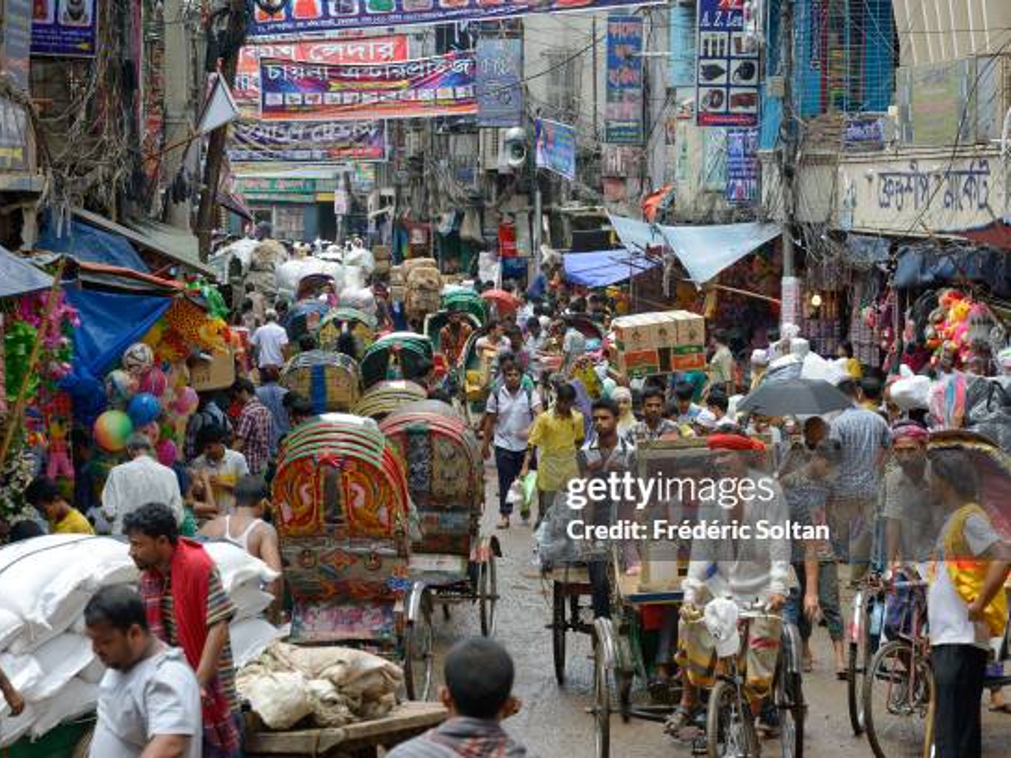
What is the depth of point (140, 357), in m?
14.773
